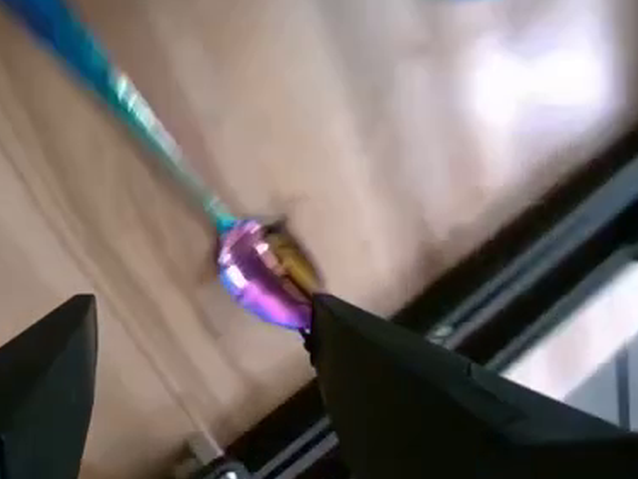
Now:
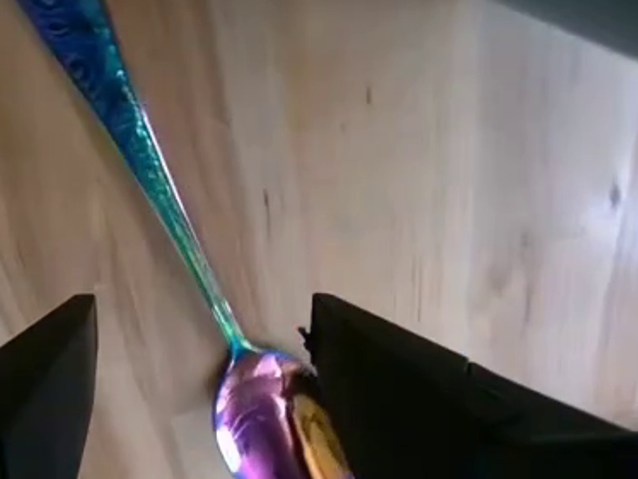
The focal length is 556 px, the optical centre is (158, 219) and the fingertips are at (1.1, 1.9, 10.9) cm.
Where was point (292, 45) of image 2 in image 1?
[198, 16]
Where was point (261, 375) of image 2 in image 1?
[246, 232]
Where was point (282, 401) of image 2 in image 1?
[264, 245]
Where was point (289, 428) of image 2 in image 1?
[274, 259]
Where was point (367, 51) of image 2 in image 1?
[241, 10]
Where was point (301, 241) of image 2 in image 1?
[242, 139]
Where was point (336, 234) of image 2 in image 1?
[263, 127]
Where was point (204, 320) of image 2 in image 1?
[198, 214]
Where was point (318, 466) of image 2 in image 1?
[297, 271]
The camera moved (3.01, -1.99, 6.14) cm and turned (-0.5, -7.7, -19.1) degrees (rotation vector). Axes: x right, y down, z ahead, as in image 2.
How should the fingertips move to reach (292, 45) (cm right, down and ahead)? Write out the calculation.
Same point in image 1: (198, 16)
Lens distortion: small
Corrected for the turn = (198, 16) rotated by (0.5, 7.7, 19.1) degrees = (341, 43)
Disparity in x = 341 − 292 = 49 px
Pixels from centre = 341 − 158 = 183 px
Depth = (focal length × move right − pixels from centre × move ahead) ÷ disparity = (556 × 3.01 − 183 × 6.14) ÷ 49 = (1673.56 − 1123.62) ÷ 49 = 549.94 ÷ 49 = 11.2 cm
Right of the camera = (x − centre x) × depth ÷ focal length = (292 − 158) × 11.2 ÷ 556 = 2.7 cm
Down from the camera = (y − centre y) × depth ÷ focal length = (45 − 219) × 11.2 ÷ 556 = -3.5 cm
From the fingertips = (right, down, depth) − fingertips = (2.7, -3.5, 11.2) − (1.1, 1.9, 10.9) = (1.6, -5.4, 0.3) cm
Is that point where the fingertips would close? no
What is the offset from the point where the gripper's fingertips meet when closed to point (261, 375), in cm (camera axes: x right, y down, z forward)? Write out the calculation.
Same point in image 1: (246, 232)
Lens distortion: small
Corrected for the turn = (246, 232) rotated by (0.5, 7.7, 19.1) degrees = (315, 269)
Disparity in y = 269 − 375 = -106 px
Pixels from centre = 269 − 219 = 50 px
Depth = (focal length × move down − pixels from centre × move ahead) ÷ disparity = (556 × (-1.99) − 50 × 6.14) ÷ (-106) = (-1106.44 − 307) ÷ (-106) = -1413.44 ÷ (-106) = 13.3 cm
Right of the camera = (x − centre x) × depth ÷ focal length = (261 − 158) × 13.3 ÷ 556 = 2.5 cm
Down from the camera = (y − centre y) × depth ÷ focal length = (375 − 219) × 13.3 ÷ 556 = 3.7 cm
From the fingertips = (right, down, depth) − fingertips = (2.5, 3.7, 13.3) − (1.1, 1.9, 10.9) = (1.4, 1.8, 2.4) cm
Is that point where the fingertips would close? no
